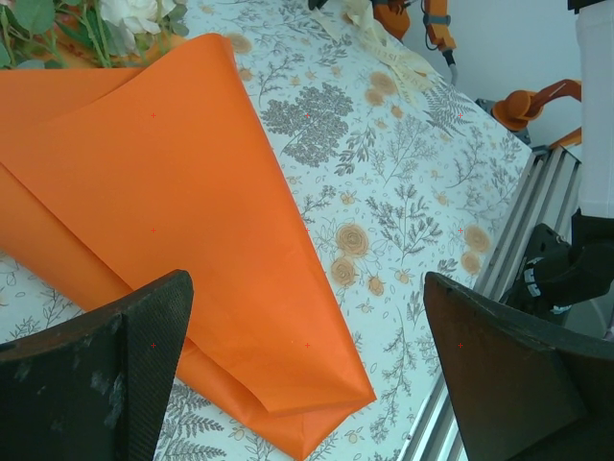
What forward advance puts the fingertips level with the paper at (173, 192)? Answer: 149 millimetres
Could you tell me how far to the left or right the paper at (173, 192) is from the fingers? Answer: left: 115 millimetres
